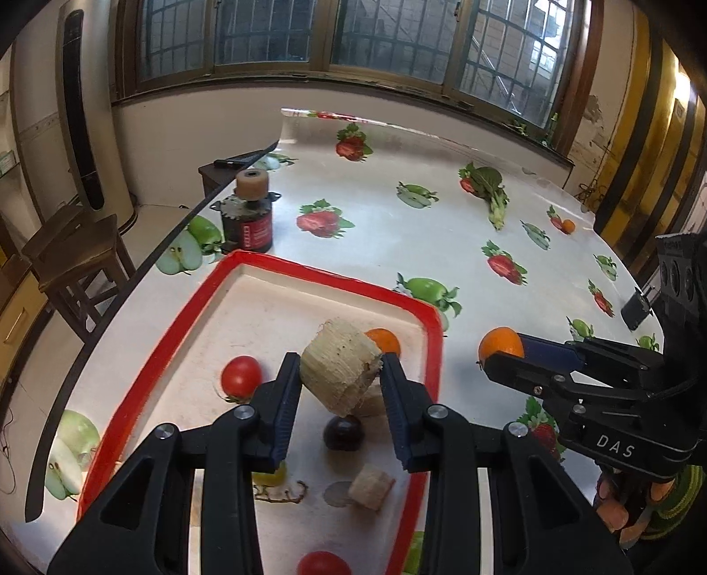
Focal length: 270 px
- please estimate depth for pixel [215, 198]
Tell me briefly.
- Close to 31.3 cm.
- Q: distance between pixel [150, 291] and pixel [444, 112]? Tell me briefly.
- Roughly 132.9 cm.
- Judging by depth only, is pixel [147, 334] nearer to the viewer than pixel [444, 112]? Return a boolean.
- True
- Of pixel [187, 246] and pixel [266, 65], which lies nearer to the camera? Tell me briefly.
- Pixel [187, 246] is closer to the camera.
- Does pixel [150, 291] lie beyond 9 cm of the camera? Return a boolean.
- True
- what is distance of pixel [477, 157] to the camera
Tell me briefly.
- The camera is 50.2 cm from pixel [477, 157].
